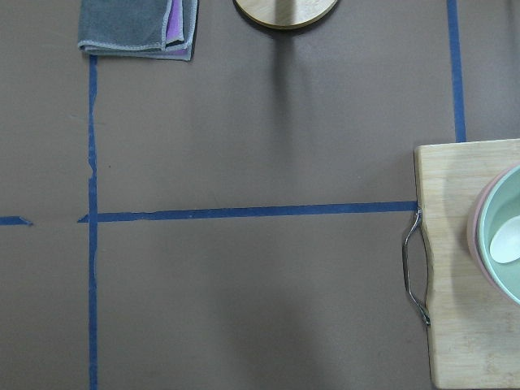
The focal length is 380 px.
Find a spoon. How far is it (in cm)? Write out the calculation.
Location: (504, 249)
Edges: (504, 223), (504, 262)
Apparent span = 262 − 223 = 39 px
Actual span ≈ 3.7 cm
Depth = focal length × actual span / apparent span = 380 × 3.7 / 39 = 36.1 cm
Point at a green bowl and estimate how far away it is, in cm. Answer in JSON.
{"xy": [500, 206], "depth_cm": 33.9}
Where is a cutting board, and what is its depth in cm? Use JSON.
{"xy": [474, 332], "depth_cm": 36.2}
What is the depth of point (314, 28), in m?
0.412
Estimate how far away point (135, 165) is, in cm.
42.5
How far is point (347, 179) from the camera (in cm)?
39.9
